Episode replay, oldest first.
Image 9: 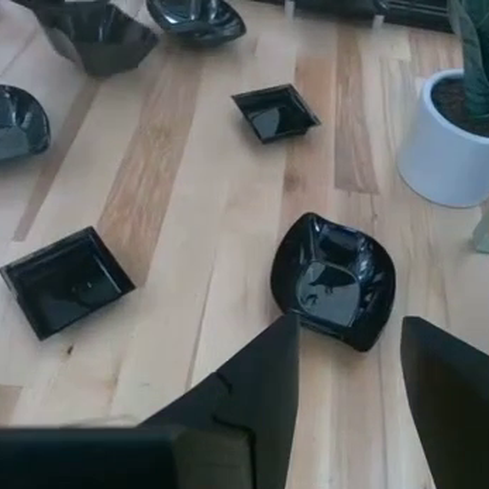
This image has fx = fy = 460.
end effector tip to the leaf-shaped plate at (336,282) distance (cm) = 20.5
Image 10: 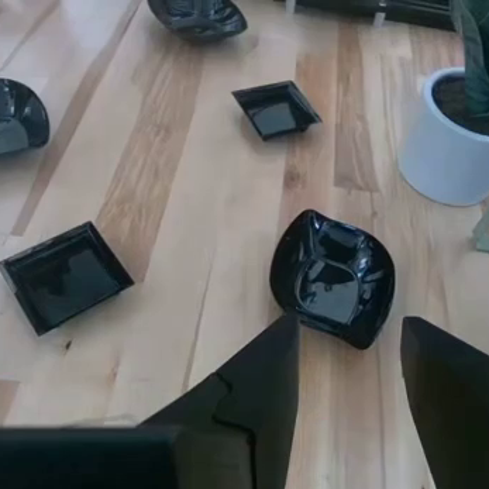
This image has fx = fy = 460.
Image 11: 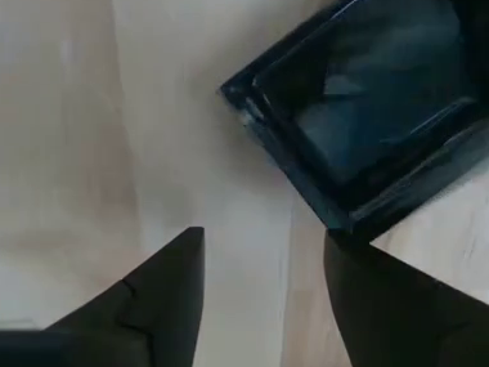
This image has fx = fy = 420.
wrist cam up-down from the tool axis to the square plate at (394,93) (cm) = up by 3.8
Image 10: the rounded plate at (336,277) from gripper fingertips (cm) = 20.7
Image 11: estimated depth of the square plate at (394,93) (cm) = 10.6
